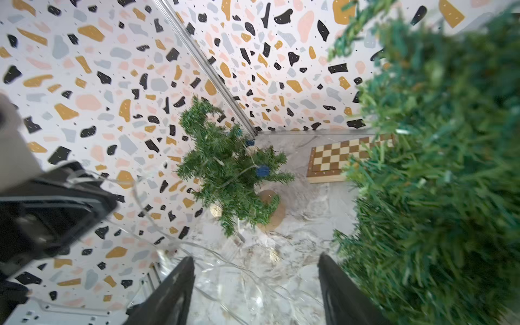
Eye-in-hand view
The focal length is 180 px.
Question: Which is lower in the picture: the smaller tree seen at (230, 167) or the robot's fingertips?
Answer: the robot's fingertips

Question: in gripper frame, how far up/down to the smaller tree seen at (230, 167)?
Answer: down: 3.7 in

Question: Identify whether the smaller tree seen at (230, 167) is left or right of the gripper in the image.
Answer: left

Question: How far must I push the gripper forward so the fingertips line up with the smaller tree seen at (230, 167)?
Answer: roughly 10.8 in

